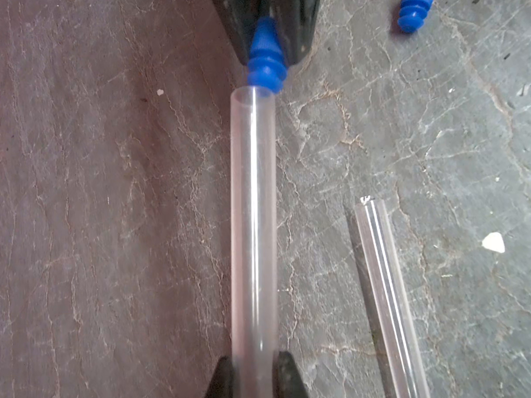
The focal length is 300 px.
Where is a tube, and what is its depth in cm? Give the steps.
Position in the image: (402, 362)
Endpoints: (383, 337), (414, 330)
Apparent size = sqrt((414 - 383)^2 + (337 - 330)^2) = 32 px
Actual size ≈ 1.5 cm
Depth = focal length * actual size / apparent size = 300 * 1.5 / 32 = 14.1 cm
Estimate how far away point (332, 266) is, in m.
0.168
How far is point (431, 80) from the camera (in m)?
0.156
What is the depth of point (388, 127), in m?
0.163
